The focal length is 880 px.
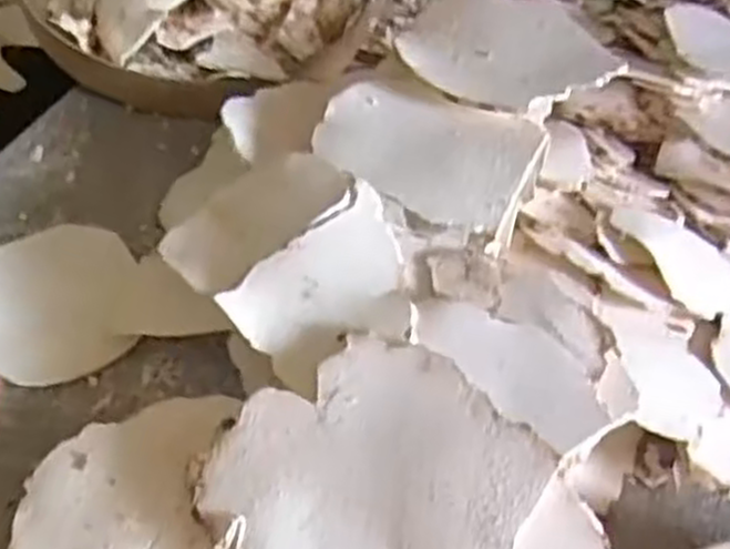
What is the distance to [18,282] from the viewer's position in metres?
0.559

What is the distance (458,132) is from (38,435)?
31.8 cm

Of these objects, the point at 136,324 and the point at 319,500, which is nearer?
the point at 319,500

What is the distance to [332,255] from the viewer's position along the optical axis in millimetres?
504

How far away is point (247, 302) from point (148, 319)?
0.107 metres

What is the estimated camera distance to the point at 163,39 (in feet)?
2.285

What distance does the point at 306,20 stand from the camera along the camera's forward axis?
2.365ft

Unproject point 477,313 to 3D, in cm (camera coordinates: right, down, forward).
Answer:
(6.2, 2.1, 48.4)

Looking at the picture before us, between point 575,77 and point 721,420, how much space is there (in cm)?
25.2

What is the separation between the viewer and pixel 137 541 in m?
0.430

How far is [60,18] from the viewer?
706 millimetres

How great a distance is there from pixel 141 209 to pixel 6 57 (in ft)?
2.035

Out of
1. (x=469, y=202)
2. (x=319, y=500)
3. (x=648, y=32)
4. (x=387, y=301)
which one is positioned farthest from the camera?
(x=648, y=32)

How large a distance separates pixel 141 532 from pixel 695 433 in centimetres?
30.3

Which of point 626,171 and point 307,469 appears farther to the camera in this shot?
point 626,171

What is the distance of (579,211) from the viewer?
56.7 centimetres

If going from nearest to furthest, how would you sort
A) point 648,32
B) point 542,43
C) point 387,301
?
point 387,301, point 542,43, point 648,32

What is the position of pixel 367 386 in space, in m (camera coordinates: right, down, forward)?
(0.001, 0.057, 0.446)

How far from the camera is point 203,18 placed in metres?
0.698

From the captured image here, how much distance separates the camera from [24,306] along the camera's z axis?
54.8cm

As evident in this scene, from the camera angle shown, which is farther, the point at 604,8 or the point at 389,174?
the point at 604,8

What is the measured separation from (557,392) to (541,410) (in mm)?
15

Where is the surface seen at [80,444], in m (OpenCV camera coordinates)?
(-0.151, 0.090, 0.464)
